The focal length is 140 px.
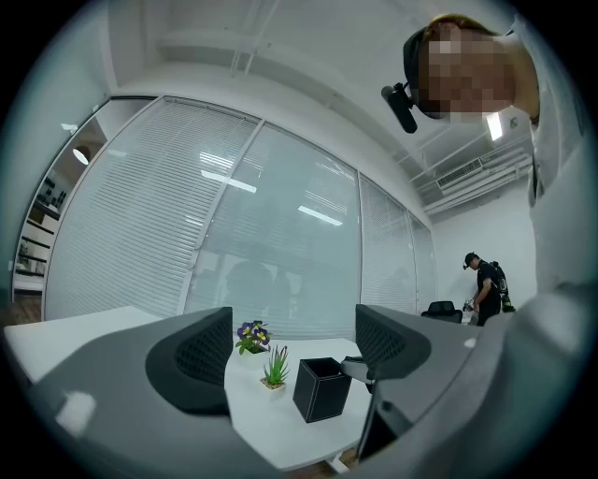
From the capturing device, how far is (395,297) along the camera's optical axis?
1164mm

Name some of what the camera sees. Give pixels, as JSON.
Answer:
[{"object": "person", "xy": [484, 285]}, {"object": "black chair", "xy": [442, 308]}, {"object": "holder", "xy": [322, 387]}]

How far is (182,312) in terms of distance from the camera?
0.49m

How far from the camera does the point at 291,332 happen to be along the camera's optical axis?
0.69 m

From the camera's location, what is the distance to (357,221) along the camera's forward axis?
45.44 inches

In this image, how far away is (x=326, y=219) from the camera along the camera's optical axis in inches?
39.43

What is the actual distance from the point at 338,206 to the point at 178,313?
1.23m

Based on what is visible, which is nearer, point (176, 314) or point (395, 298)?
point (176, 314)

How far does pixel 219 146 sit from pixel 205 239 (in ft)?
2.16

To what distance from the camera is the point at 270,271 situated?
2.418 feet

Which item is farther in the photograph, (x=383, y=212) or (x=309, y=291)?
(x=383, y=212)

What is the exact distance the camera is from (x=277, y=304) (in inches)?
27.89

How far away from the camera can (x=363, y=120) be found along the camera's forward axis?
1.70 meters

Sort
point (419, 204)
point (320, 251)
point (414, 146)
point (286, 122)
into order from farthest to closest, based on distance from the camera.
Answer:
1. point (419, 204)
2. point (414, 146)
3. point (286, 122)
4. point (320, 251)

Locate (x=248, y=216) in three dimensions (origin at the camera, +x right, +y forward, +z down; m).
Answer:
(-0.283, 0.758, -0.127)

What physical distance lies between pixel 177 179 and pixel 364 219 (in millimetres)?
1437

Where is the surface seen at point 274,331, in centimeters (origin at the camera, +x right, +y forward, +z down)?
(-12.9, 66.0, 48.9)

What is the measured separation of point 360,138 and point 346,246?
69.55 inches
